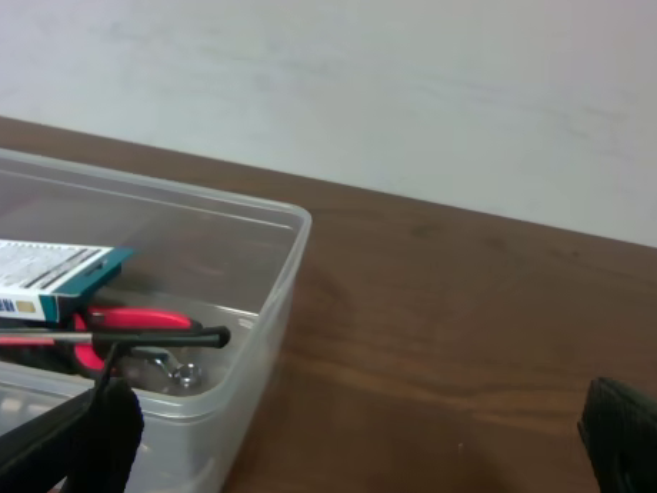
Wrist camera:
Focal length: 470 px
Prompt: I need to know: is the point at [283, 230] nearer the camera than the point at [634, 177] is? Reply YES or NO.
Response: YES.

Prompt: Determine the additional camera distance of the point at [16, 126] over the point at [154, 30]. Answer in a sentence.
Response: Compared with the point at [154, 30], the point at [16, 126] is farther from the lens by 4.0 in.

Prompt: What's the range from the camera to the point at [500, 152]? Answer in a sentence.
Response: Looking through the camera, the point at [500, 152] is about 21.2 in away.

